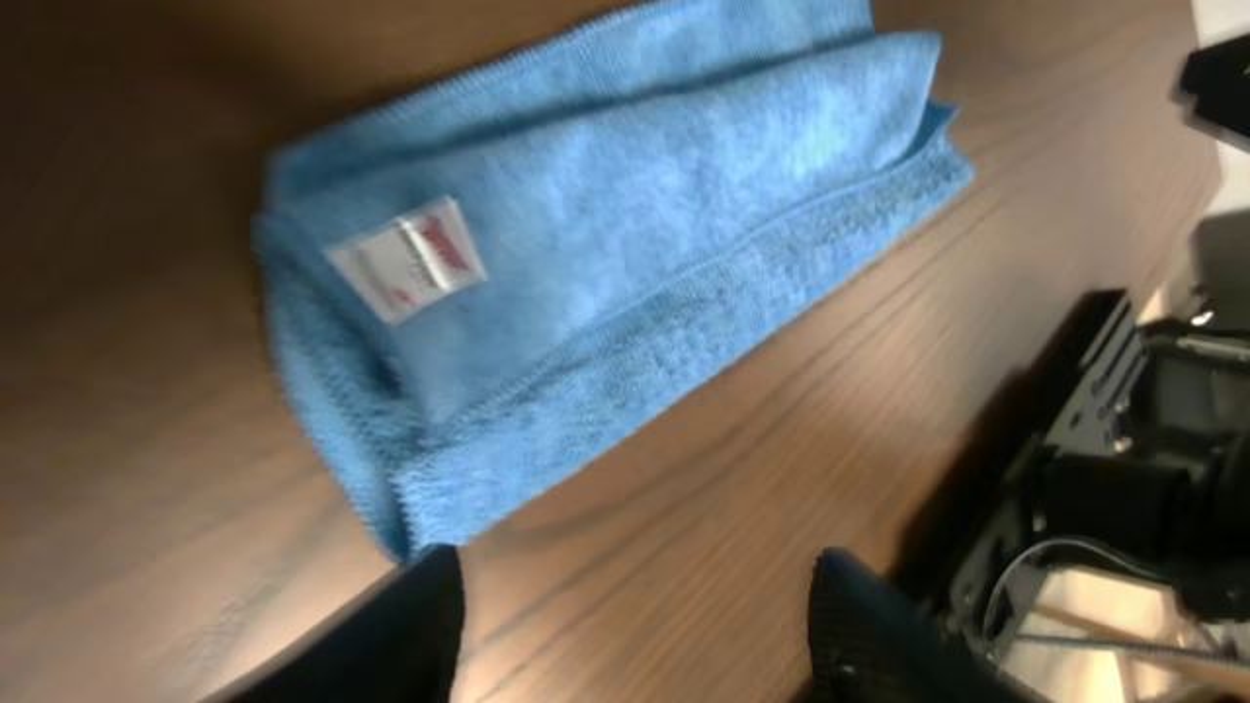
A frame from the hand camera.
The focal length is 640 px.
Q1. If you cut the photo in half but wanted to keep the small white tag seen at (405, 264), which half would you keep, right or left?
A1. Left.

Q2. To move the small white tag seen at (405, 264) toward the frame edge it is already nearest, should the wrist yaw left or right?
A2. Right.

